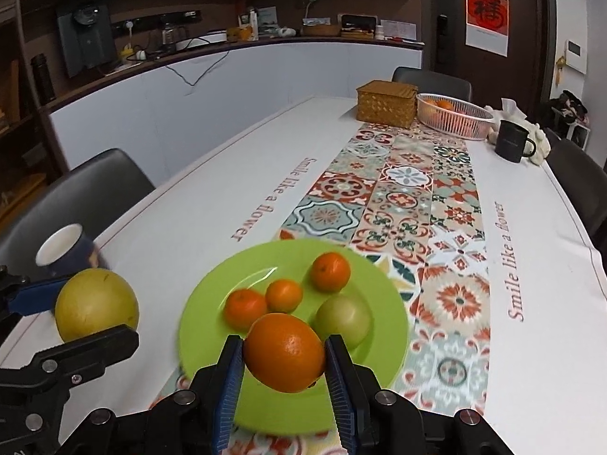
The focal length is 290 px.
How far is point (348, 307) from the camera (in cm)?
24.0
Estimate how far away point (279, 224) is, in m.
0.407
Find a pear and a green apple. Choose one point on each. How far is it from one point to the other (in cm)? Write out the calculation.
Pear: at (96, 305), depth ≈ 11.7 cm
Green apple: at (343, 316), depth ≈ 23.7 cm
Offset in the image plane ≈ 14.1 cm
Depth offset = 23.7 - 11.7 = 12.0 cm
Distance = sqrt(offset in the image plane^2 + depth offset^2) = sqrt(14.1^2 + 12.0^2) = 18.5 cm
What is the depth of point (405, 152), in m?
0.568
